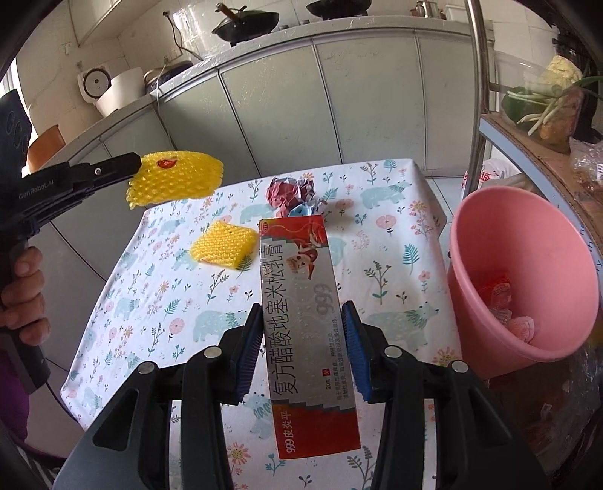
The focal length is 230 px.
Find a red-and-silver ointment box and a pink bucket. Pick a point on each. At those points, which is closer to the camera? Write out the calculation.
Red-and-silver ointment box: pixel (302, 317), depth ≈ 11.1 cm
Pink bucket: pixel (486, 241), depth ≈ 25.9 cm
Comparison: 11.1 < 25.9
Answer: red-and-silver ointment box
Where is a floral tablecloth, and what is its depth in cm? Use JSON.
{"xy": [384, 271], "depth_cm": 20.6}
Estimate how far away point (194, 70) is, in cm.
67.3
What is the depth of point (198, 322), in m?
0.222
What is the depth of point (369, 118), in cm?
81.9
